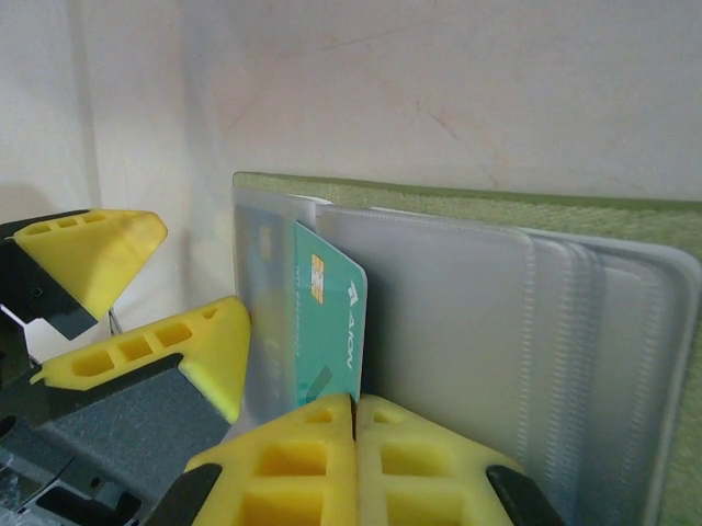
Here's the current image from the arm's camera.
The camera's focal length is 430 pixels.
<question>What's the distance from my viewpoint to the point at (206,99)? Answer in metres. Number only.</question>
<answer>0.190</answer>
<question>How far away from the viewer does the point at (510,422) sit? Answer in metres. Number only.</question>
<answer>0.075</answer>
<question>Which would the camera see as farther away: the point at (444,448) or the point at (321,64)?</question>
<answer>point at (321,64)</answer>
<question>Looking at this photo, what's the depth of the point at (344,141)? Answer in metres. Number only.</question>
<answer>0.110</answer>
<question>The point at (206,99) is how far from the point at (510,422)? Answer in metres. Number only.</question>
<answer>0.178</answer>
